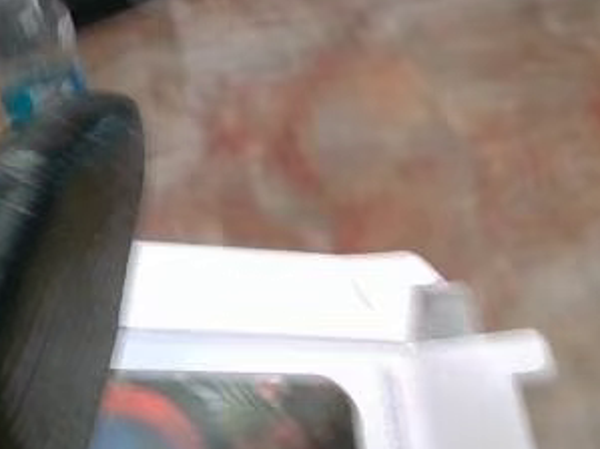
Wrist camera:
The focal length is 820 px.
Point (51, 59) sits 45.5 cm from the camera.
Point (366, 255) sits 34.9 cm from the camera.
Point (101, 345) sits 8.2 cm from the camera.
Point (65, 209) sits 7.1 cm from the camera.
